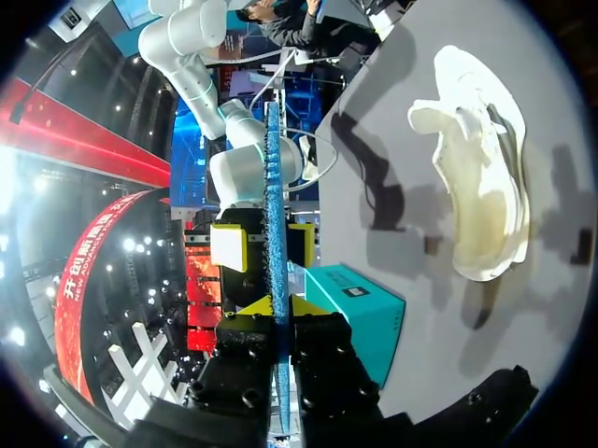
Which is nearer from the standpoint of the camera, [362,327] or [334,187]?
[362,327]

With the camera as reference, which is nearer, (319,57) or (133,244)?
(319,57)

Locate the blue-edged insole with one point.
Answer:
(273,186)

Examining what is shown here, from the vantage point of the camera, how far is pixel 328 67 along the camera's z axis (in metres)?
2.199

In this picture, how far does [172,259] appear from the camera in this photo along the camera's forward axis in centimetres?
555.2

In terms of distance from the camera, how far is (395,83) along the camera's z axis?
307 millimetres

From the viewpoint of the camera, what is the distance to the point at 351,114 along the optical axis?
535 mm

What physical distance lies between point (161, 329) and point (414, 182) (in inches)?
274.33

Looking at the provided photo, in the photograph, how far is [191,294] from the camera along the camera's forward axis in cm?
545.1

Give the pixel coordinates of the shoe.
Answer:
(476, 196)

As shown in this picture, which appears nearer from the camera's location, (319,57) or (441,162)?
(441,162)

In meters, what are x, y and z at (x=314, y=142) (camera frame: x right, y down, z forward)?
(0.199, -0.754, 1.723)

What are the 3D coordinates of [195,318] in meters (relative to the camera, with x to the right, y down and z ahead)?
(-3.213, 3.151, 5.429)

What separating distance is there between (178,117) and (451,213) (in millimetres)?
3124

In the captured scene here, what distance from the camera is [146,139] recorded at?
3.989 metres

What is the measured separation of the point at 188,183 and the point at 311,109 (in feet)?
6.305

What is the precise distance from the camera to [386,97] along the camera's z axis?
35.3 centimetres

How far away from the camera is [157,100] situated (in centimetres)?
403.1

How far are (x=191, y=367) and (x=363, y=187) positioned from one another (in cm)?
808.5
